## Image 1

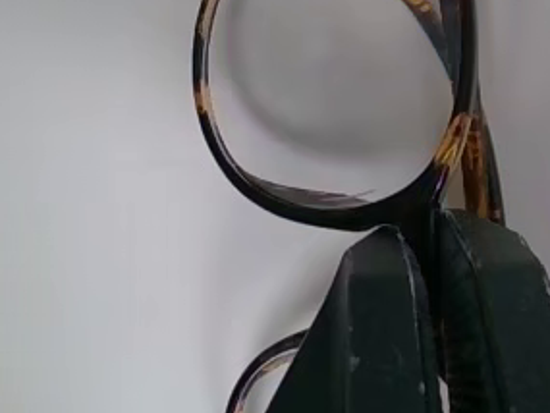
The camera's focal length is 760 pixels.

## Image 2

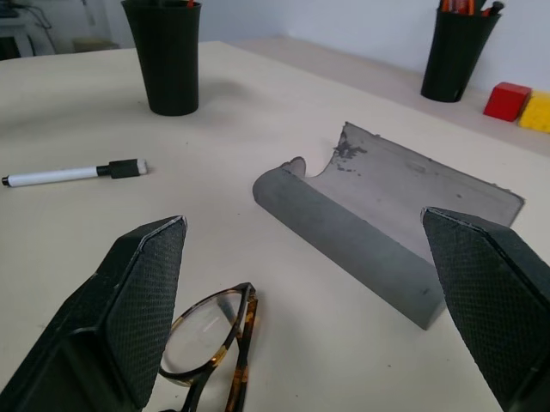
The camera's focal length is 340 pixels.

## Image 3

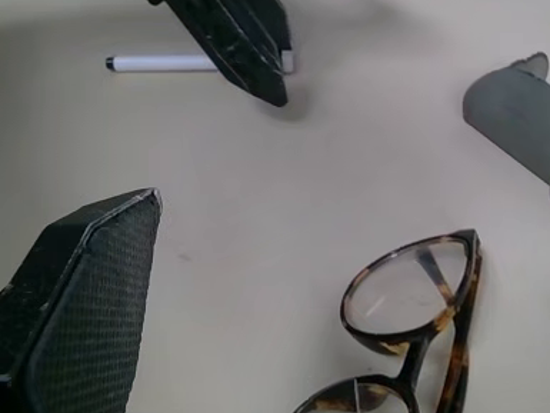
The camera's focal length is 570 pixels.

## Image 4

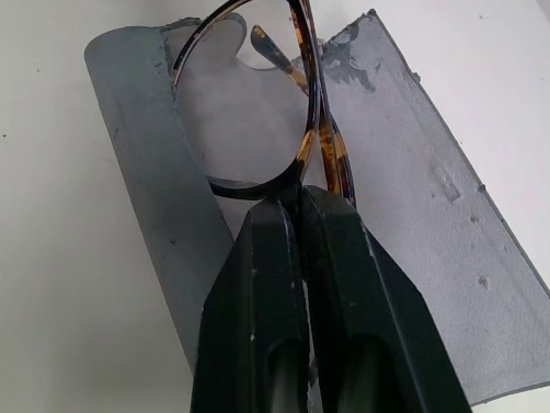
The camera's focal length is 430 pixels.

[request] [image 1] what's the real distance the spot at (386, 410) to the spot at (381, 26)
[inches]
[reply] 3.1 inches.
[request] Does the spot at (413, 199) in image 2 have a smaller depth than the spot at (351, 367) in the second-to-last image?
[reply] No.
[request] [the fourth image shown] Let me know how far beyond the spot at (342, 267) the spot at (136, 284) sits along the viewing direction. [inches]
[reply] 1.7 inches.
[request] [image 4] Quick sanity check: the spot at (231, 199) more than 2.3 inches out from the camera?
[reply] Yes.
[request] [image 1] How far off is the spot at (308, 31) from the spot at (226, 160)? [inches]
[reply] 1.0 inches.
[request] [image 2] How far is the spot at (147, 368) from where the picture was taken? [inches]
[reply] 2.8 inches.
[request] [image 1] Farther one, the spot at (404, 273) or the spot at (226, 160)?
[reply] The spot at (226, 160).
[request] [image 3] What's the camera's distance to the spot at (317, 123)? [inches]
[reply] 11.0 inches.
